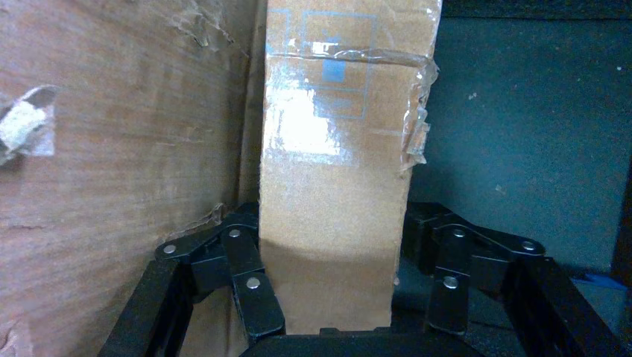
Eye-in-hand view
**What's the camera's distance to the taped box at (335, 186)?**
About 12 centimeters

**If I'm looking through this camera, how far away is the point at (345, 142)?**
About 12 centimeters

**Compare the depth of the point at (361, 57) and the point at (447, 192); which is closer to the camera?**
The point at (361, 57)

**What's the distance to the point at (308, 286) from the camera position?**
About 13 centimeters

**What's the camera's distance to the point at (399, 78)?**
About 11 centimeters

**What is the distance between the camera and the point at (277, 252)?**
About 12 centimeters

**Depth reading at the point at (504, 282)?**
About 11 centimeters

